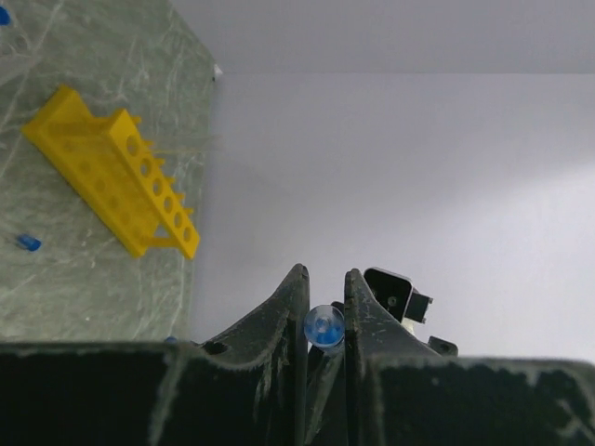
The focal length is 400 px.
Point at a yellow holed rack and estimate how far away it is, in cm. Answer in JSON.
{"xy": [112, 181], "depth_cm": 50.6}
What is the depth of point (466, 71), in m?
0.810
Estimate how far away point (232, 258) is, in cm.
81.4
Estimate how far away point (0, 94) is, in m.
0.375
